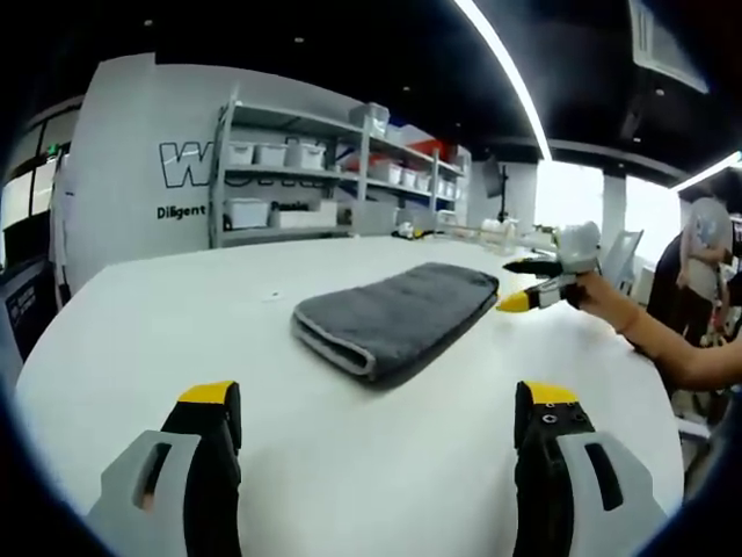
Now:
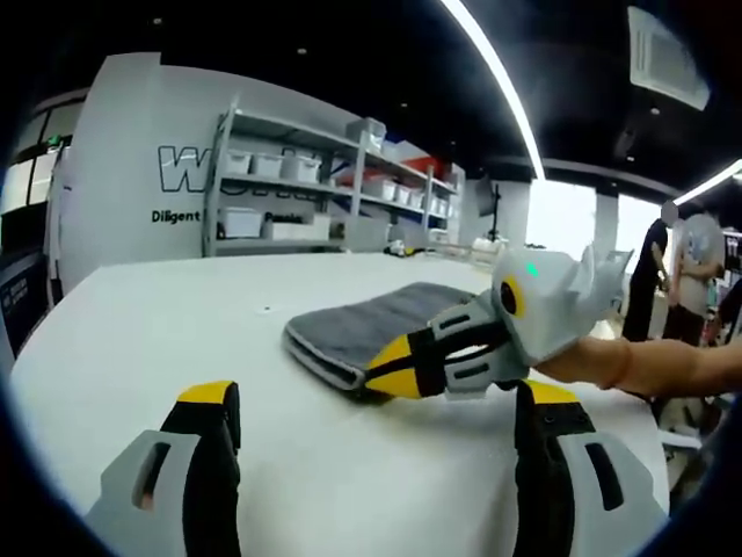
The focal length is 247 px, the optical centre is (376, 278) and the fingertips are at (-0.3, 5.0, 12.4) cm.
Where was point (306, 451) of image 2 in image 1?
[314, 438]
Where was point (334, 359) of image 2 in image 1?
[344, 340]
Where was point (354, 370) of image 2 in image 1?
[365, 353]
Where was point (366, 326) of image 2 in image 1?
[378, 307]
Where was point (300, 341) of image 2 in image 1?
[309, 325]
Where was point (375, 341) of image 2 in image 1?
[386, 322]
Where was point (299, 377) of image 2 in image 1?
[308, 362]
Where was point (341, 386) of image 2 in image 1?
[352, 371]
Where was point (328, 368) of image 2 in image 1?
[339, 351]
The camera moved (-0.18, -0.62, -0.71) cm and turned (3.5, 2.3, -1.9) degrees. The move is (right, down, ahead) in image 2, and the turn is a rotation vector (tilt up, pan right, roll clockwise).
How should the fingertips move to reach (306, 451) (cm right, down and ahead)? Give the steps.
Same point in image 1: (314, 438)
Lens distortion: too large to triangulate
Estimated depth ≈ 13.5 cm
Right of the camera ≈ -4.8 cm
Down from the camera ≈ 12.0 cm
From the fingertips = (right, down, depth) − fingertips = (-4.8, 12.0, 13.5) − (-0.3, 5.0, 12.4) = (-4.5, 7.0, 1.1) cm
Between the fingers? no
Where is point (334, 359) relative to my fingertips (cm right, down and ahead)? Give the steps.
Same point in image 1: (344, 340)
Lens distortion: small
Without the rotation = (344, 340) rotated by (-3.5, -2.3, 1.9) degrees = (331, 355)
Parallax in y = 355 − 359 = -4 px, too small to triangulate
Estimated depth ≈ 21.4 cm
Right of the camera ≈ -3.8 cm
Down from the camera ≈ 7.3 cm
From the fingertips = (right, down, depth) − fingertips = (-3.8, 7.3, 21.4) − (-0.3, 5.0, 12.4) = (-3.5, 2.3, 9.0) cm
Between the fingers? no
